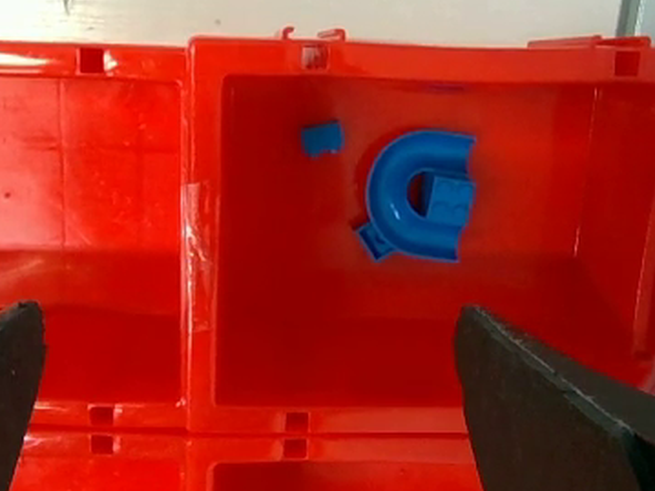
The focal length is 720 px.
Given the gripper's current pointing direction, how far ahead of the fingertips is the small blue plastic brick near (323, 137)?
11.9 centimeters from the fingertips.
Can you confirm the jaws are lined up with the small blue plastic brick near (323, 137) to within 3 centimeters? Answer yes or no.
no
